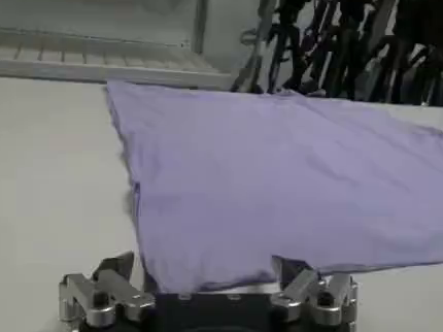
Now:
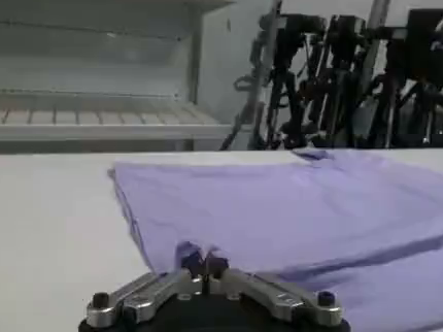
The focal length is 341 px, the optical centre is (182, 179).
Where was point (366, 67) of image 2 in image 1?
[374, 27]
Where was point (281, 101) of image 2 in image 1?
[284, 56]
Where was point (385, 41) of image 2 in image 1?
[396, 1]
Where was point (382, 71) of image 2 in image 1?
[390, 32]
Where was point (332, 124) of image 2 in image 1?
[332, 83]
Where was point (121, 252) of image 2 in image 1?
[115, 151]
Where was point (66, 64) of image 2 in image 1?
[76, 6]
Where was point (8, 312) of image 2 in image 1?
[26, 178]
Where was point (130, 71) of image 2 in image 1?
[138, 18]
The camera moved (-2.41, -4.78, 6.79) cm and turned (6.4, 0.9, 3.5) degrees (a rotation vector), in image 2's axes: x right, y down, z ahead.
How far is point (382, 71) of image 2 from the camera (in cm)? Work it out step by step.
In image 1: (390, 32)
Lens distortion: small
With the camera's turn undone = (390, 32) rotated by (-6.4, -0.9, -3.5) degrees = (367, 65)
Disparity in x = 367 - 382 = -15 px
Pixels from centre = 367 - 182 = 185 px
Depth = (focal length · move right - pixels from centre · move ahead) / disparity = (341 · (-2.41) - 185 · 6.79) / (-15) = (-821.81 - 1256.15) / (-15) = -2077.96 / (-15) = 138.5 cm
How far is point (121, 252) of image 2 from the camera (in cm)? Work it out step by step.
In image 1: (115, 151)
Lens distortion: small
With the camera's turn undone = (115, 151) rotated by (-6.4, -0.9, -3.5) degrees = (109, 193)
Disparity in y = 193 - 252 = -59 px
Pixels from centre = 193 - 179 = 14 px
Depth = (focal length · move down - pixels from centre · move ahead) / disparity = (341 · (-4.78) - 14 · 6.79) / (-59) = (-1629.98 - 95.06) / (-59) = -1725.04 / (-59) = 29.2 cm
